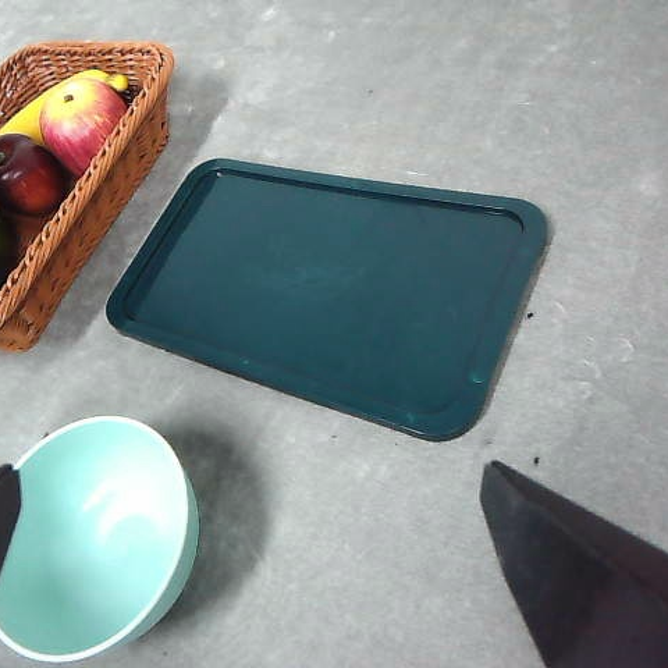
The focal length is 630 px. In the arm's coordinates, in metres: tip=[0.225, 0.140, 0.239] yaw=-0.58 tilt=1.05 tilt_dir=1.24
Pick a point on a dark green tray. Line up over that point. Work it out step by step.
Dark green tray: pixel (365, 298)
Spot straight below the gripper: (428, 660)
Gap right in the picture ≈ -0.005 m
Gap up in the picture ≈ 0.198 m
Picture right, in the arm's axes = (cos(yaw), sin(yaw)) = (cos(-0.58), sin(-0.58)) = (0.836, -0.548)
Picture up, in the arm's axes = (-sin(yaw), cos(yaw)) = (0.548, 0.836)
Move = gap right · picture right + gap up · picture up = -0.005 · (0.836, -0.548) + 0.198 · (0.548, 0.836) = (0.104, 0.168) m
New position = tip + move = (0.225, 0.140) + (0.104, 0.168) = (0.329, 0.308) m
Length of the move = √(0.104² + 0.168²) = 0.198 m
Lined up before the move (within 0.02 m)? 0.198 ≥ 0.02, so no
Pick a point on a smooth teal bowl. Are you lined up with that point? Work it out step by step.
Smooth teal bowl: pixel (102, 553)
Spot straight below the gripper: (428, 660)
Gap right in the picture ≈ -0.173 m
Gap up in the picture ≈ 0.060 m
Picture right, in the arm's axes = (cos(yaw), sin(yaw)) = (cos(-0.58), sin(-0.58)) = (0.836, -0.548)
Picture up, in the arm's axes = (-sin(yaw), cos(yaw)) = (0.548, 0.836)
Move = gap right · picture right + gap up · picture up = -0.173 · (0.836, -0.548) + 0.060 · (0.548, 0.836) = (-0.112, 0.145) m
New position = tip + move = (0.225, 0.140) + (-0.112, 0.145) = (0.113, 0.285) m
Length of the move = √((-0.112)² + 0.145²) = 0.183 m
Lined up (within 0.02 m)? 0.183 ≥ 0.02, so no
